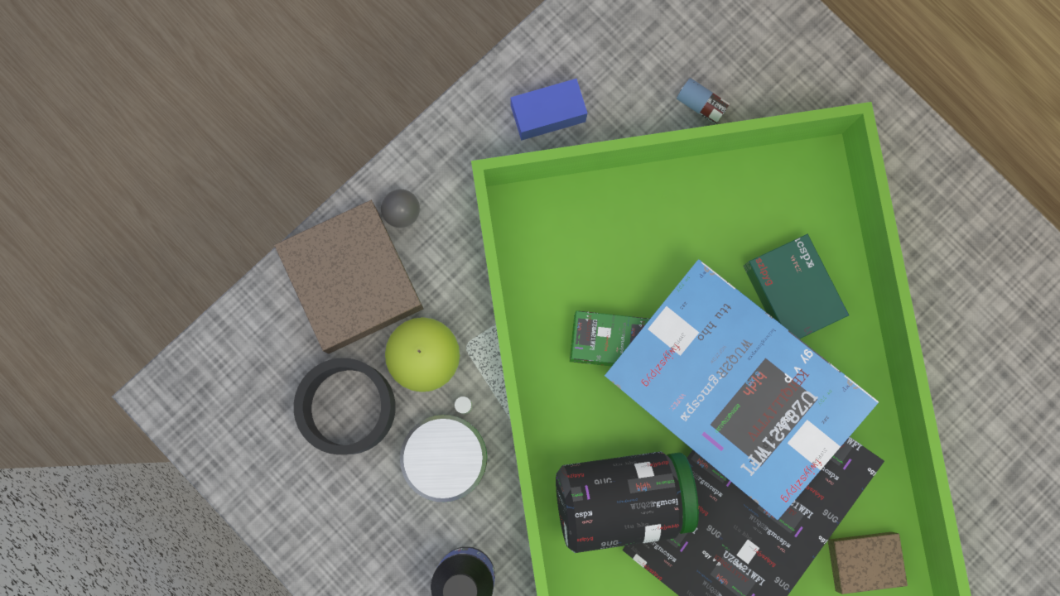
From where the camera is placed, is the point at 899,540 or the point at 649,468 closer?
the point at 649,468

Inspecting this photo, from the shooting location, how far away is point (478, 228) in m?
1.158

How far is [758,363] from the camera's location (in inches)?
41.32

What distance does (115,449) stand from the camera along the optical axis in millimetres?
1829

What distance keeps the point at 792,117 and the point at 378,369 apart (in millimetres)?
484

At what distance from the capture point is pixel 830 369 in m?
1.034

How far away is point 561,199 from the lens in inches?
45.69

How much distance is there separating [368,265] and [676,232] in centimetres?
31.8

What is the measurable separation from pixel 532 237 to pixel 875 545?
45.8cm

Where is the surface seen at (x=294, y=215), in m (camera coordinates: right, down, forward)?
(-0.398, -0.139, 1.884)

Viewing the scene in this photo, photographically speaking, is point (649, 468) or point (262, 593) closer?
point (649, 468)

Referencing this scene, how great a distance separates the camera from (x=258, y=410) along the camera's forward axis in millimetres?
1131

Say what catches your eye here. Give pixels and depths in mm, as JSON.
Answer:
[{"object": "block", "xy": [548, 109], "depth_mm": 1144}, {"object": "can", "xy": [443, 458], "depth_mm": 1092}]

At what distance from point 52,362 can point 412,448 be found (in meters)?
1.012

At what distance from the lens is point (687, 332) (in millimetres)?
1066

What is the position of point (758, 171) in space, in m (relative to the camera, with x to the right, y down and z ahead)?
(0.239, -0.132, 1.167)

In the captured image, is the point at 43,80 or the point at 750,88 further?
the point at 43,80

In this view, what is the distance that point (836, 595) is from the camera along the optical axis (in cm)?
111.0
